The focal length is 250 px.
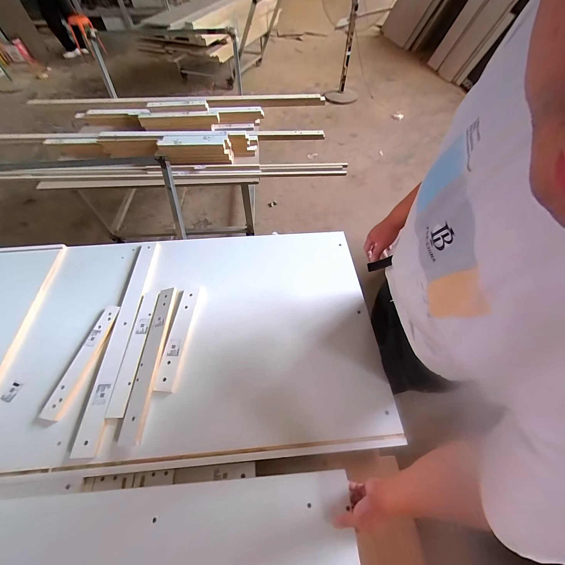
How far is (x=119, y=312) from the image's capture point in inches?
33.53

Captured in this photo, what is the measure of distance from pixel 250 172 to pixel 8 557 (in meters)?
1.511

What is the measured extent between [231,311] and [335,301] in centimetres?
39.3

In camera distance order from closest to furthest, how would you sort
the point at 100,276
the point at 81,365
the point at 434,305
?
1. the point at 434,305
2. the point at 81,365
3. the point at 100,276

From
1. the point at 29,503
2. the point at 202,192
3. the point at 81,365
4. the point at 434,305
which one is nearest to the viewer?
the point at 434,305

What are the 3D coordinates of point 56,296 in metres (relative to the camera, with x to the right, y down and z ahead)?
(-0.791, 0.051, 0.877)

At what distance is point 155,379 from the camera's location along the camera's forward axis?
73.3cm

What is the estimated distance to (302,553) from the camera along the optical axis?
0.543 metres

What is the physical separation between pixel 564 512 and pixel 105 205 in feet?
8.157

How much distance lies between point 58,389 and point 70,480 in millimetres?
238

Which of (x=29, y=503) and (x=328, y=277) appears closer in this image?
(x=29, y=503)

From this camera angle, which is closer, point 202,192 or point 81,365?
point 81,365

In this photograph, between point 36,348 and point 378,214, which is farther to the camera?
point 378,214

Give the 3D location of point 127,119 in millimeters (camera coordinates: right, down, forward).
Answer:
(-957, -1007, 1544)

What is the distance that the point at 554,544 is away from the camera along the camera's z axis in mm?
219

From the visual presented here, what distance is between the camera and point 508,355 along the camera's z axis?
9.08 inches

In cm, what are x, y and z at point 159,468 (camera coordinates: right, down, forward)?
(-31.3, 47.4, 63.7)

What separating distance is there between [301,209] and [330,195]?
29.1cm

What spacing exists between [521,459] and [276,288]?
0.838m

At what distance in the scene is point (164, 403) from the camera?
707 mm

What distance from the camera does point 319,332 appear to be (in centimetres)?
89.5

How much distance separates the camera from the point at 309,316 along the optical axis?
93.8cm

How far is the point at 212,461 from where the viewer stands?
2.116ft
